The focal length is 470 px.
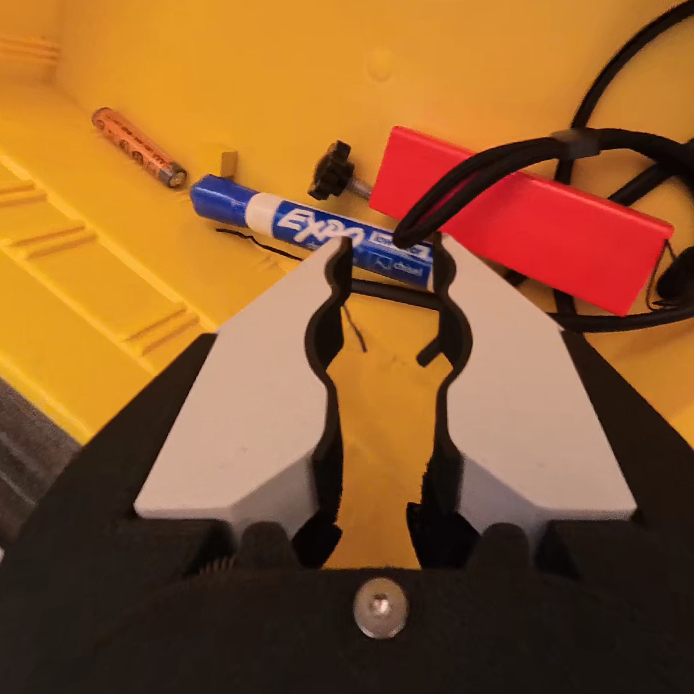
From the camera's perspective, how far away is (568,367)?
8.3 cm

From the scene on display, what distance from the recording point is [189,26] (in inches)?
6.80

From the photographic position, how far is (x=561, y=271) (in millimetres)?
135

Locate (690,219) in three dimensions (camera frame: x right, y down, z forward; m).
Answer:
(0.110, -0.041, 0.133)

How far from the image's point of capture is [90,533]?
2.72 inches

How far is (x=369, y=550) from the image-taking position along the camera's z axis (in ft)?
0.479

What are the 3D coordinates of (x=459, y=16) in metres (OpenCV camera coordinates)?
(0.037, -0.108, 0.134)

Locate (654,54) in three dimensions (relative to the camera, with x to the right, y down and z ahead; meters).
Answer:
(0.092, -0.087, 0.118)

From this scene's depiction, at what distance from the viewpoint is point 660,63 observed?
0.118m

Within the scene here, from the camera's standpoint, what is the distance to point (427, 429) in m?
0.184

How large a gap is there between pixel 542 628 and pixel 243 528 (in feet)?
0.128

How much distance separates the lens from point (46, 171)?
17.6cm

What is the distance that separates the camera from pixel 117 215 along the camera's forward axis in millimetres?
179
